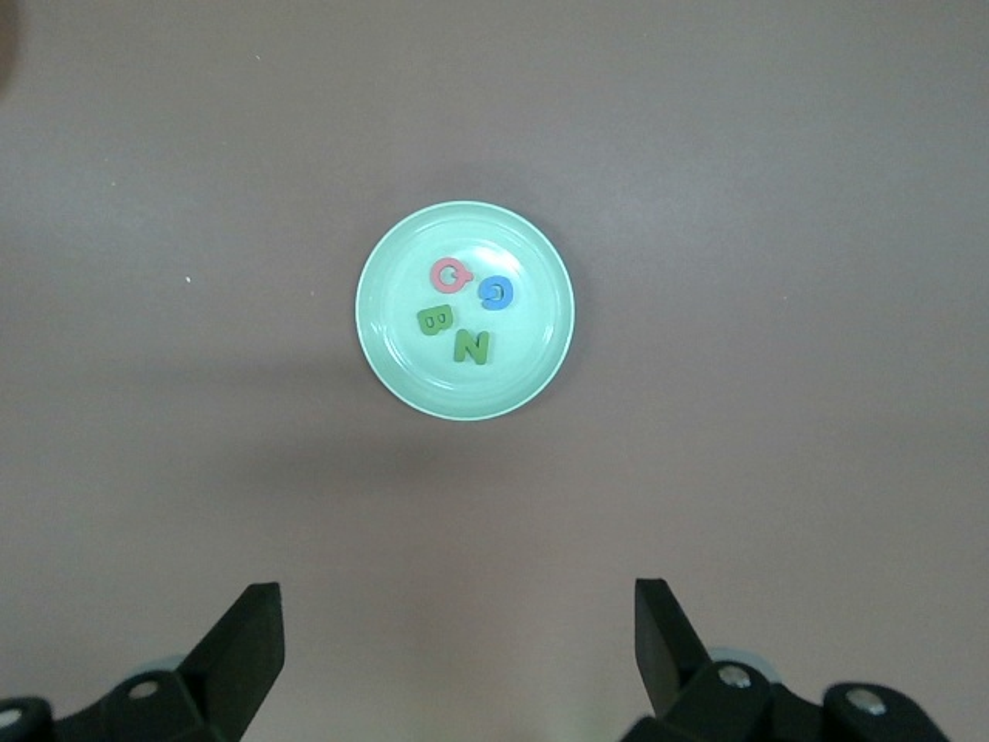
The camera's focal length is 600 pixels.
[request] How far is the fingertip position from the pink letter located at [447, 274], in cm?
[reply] 42.2 cm
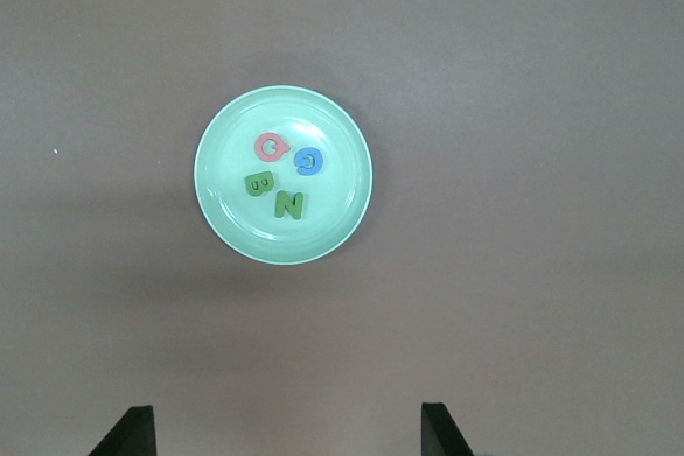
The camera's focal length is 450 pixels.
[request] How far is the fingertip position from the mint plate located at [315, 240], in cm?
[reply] 37.4 cm
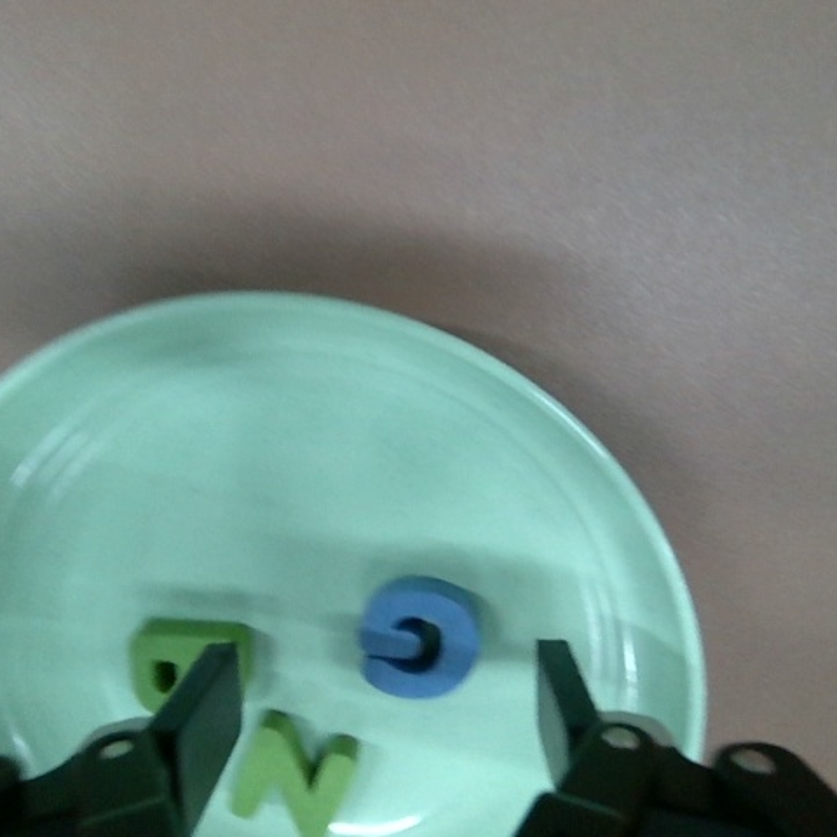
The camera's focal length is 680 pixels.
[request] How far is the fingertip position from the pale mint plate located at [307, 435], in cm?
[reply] 6.0 cm
